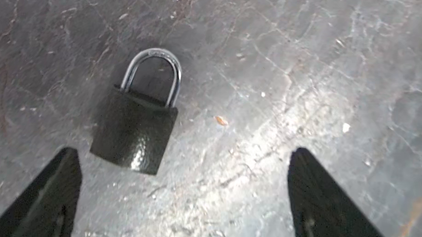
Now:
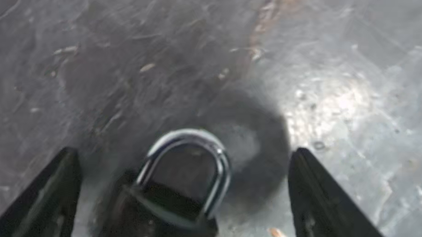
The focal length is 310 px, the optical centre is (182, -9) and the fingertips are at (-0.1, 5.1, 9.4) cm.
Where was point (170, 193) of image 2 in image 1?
[146, 96]
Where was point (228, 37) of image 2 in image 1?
out of view
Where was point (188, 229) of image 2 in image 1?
[160, 110]
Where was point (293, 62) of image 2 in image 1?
[217, 3]
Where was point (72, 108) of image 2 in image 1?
[76, 48]
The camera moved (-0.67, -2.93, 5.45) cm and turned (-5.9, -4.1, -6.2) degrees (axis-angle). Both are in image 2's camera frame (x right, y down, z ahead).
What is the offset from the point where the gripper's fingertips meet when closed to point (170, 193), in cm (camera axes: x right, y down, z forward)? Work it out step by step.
In image 1: (146, 96)
Lens distortion: small
With the camera's turn undone = (146, 96) rotated by (5.9, 4.1, 6.2) degrees = (160, 58)
Parallax in y = 58 − 193 = -135 px
Pixels from centre = 58 − (-9) = 67 px
Depth = (focal length × move down − pixels from centre × move ahead) / parallax = (310 × (-2.93) − 67 × 5.45) / (-135) = (-908.3 − 365.15) / (-135) = -1273.45 / (-135) = 9.4 cm
Right of the camera ≈ -0.4 cm
Down from the camera ≈ 5.7 cm
From the fingertips = (right, down, depth) − fingertips = (-0.4, 5.7, 9.4) − (-0.1, 5.1, 9.4) = (-0.3, 0.6, 0.0) cm
Between the fingers? yes
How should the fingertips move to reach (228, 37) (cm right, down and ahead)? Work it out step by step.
In image 1: out of view, so can't triangulate
Estimated depth ≈ 9.8 cm
Right of the camera = (x − centre x) × depth / focal length = (228 − 182) × 9.8 / 310 = 1.5 cm
Down from the camera = (y − centre y) × depth / focal length = (37 − (-9)) × 9.8 / 310 = 1.5 cm
From the fingertips = (right, down, depth) − fingertips = (1.5, 1.5, 9.8) − (-0.1, 5.1, 9.4) = (1.6, -3.6, 0.4) cm
Between the fingers? no
